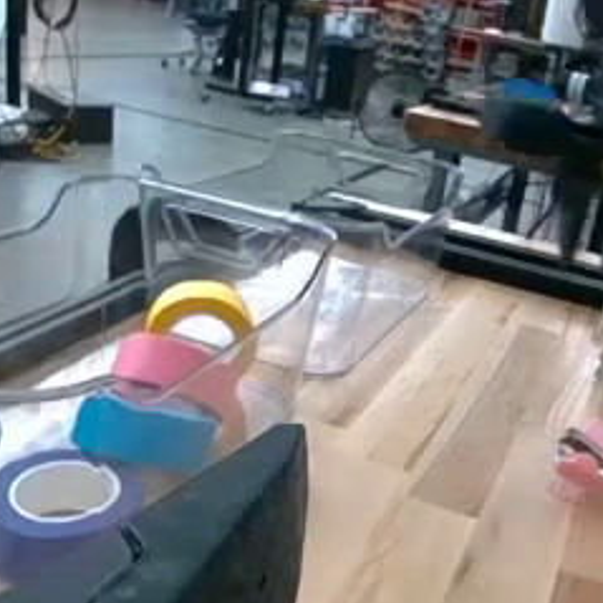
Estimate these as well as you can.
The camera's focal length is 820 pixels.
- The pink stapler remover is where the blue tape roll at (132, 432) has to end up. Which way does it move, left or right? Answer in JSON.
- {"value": "right"}
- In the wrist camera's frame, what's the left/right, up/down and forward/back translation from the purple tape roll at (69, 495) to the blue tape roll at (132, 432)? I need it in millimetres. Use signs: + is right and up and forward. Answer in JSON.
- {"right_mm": 17, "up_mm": 23, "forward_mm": 28}
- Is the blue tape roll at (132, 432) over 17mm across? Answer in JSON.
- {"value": true}
